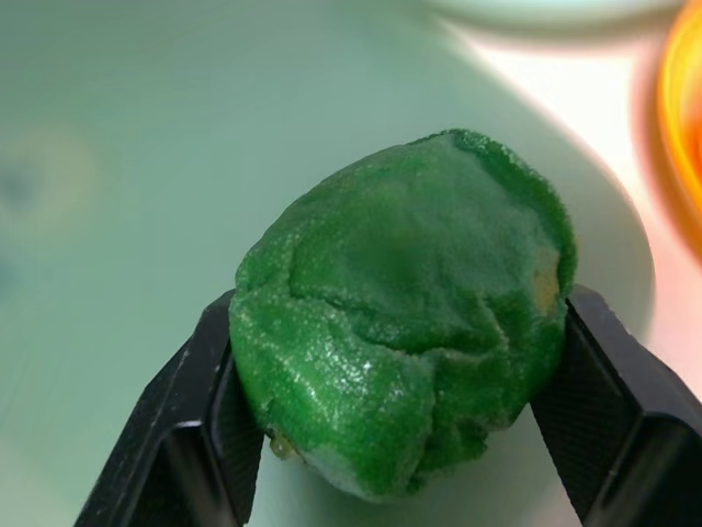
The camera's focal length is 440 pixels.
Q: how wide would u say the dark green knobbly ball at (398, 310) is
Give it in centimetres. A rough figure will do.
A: 6
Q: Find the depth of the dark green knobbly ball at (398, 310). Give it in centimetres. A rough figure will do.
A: 6
